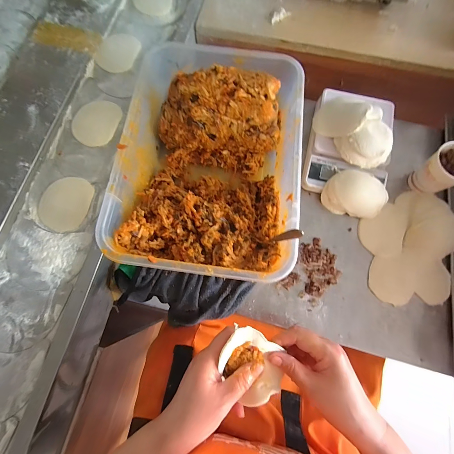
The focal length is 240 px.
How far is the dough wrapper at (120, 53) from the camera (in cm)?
52.2
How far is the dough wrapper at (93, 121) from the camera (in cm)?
48.2
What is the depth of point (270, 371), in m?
0.27
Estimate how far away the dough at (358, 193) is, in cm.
45.7
